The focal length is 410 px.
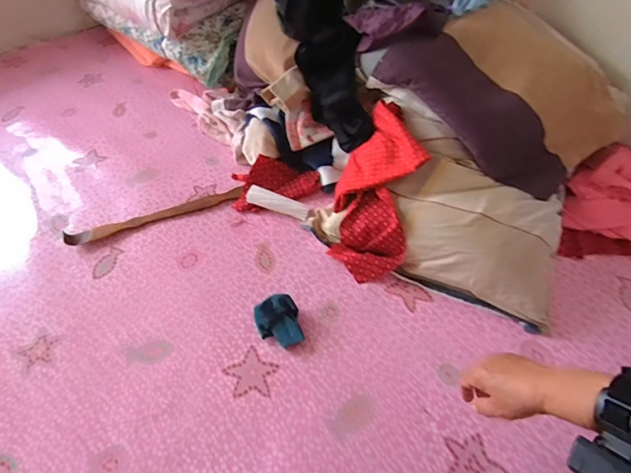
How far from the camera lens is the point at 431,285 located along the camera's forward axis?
758 mm

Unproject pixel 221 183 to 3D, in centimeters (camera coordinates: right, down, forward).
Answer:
(-21.8, -12.4, 91.2)

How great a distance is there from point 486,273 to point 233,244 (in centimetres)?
45.5

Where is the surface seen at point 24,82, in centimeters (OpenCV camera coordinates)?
(-88.9, -46.9, 113.6)

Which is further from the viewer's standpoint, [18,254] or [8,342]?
[18,254]

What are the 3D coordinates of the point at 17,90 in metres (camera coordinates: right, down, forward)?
(-0.897, -0.439, 1.116)

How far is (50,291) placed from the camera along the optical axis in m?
0.724

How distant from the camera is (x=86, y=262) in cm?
76.6

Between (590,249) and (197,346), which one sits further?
(590,249)

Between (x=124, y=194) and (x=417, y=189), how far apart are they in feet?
2.064

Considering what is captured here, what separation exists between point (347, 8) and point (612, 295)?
2.422 ft

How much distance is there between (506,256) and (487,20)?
45.7 cm

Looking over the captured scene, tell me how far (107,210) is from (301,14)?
1.963 feet

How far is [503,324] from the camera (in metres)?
0.722

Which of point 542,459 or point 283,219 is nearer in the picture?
point 542,459

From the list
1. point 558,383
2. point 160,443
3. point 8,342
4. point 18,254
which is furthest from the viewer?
point 18,254

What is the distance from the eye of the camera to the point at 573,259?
80.7cm

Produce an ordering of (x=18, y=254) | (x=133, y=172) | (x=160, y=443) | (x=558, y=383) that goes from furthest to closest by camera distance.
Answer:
(x=133, y=172), (x=18, y=254), (x=160, y=443), (x=558, y=383)

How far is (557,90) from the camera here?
796 millimetres

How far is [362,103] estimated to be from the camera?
0.883m

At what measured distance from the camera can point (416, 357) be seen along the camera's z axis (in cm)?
68.2

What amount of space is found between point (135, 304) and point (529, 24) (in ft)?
2.966

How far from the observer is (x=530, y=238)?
2.398 ft
